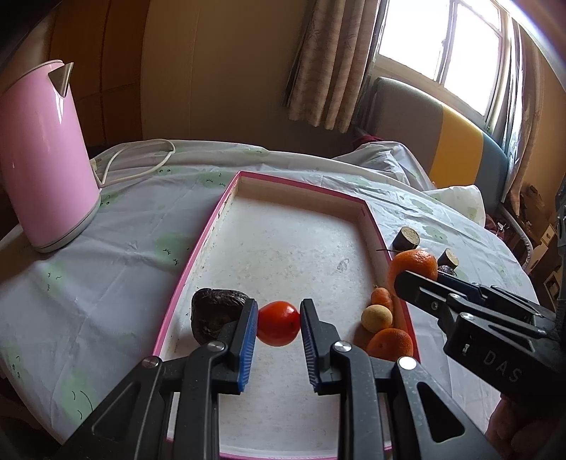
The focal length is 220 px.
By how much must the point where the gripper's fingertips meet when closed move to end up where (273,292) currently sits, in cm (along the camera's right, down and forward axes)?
(-0.3, 0.5, 5.9)

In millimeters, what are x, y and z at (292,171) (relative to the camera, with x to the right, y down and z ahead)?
(26, -135, 369)

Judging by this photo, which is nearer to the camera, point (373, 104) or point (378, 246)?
point (378, 246)

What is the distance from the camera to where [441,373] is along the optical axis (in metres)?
0.15

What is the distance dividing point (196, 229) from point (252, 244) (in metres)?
0.07

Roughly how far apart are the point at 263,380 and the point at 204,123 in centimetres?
142.1

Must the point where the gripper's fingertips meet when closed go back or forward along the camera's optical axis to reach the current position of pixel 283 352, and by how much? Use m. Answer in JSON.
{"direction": "forward", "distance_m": 0.021}

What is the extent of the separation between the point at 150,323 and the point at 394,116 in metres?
1.15

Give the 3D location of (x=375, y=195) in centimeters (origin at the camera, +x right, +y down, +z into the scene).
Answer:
(18.5, -9.7, 37.4)

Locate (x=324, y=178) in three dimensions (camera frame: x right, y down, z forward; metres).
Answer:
(0.082, -0.121, 0.365)

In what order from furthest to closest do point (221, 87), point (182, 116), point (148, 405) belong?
point (182, 116), point (221, 87), point (148, 405)

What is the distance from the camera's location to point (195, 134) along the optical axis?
3.983 feet

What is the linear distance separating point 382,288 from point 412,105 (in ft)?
3.54

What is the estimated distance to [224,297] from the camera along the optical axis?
13.7 cm

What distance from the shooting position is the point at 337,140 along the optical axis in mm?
1084

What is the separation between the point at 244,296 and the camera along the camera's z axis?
14.6cm

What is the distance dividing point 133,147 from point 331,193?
0.44 meters

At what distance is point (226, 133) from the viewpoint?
3.894ft

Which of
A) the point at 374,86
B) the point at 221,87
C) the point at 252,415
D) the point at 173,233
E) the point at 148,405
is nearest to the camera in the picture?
the point at 148,405

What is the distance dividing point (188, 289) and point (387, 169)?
65.6 centimetres

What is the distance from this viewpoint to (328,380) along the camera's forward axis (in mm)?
64

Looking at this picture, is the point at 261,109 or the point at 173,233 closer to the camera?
the point at 173,233

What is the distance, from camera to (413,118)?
0.78 meters

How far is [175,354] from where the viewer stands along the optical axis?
0.430 ft

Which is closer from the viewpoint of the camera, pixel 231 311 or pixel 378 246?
pixel 231 311

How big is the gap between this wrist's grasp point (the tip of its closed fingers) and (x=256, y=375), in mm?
58

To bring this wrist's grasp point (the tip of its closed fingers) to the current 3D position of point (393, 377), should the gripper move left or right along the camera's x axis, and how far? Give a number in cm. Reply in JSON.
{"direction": "right", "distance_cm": 4.2}
